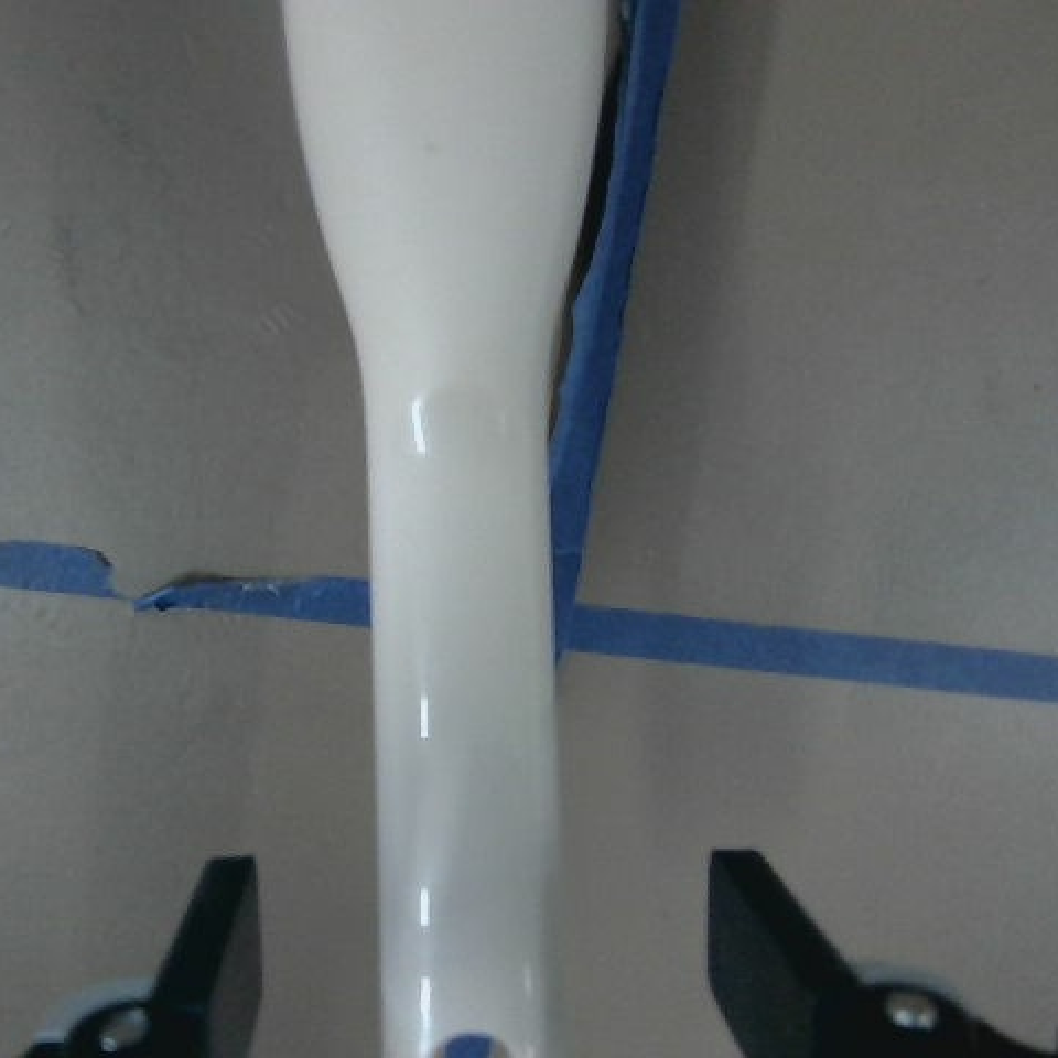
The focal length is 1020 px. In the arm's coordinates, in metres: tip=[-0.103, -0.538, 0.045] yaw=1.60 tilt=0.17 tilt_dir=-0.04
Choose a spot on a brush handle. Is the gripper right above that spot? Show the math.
Brush handle: pixel (450, 111)
Where the gripper would land: (479, 900)
Gap right in the picture: about -0.004 m
Gap up in the picture: about 0.113 m
Picture right, in the arm's axes = (cos(yaw), sin(yaw)) = (cos(1.60), sin(1.60)) = (-0.029, 1.000)
Picture up, in the arm's axes = (-sin(yaw), cos(yaw)) = (-1.000, -0.029)
Move = gap right * picture right + gap up * picture up = -0.004 * (-0.029, 1.000) + 0.113 * (-1.000, -0.029) = (-0.113, -0.007) m
Goal = tip + move = (-0.103, -0.538) + (-0.113, -0.007) = (-0.216, -0.545) m
Length of the move = sqrt((-0.113)^2 + (-0.007)^2) = 0.113 m
Lined up (within 0.02 m)? 0.113 >= 0.02, so no
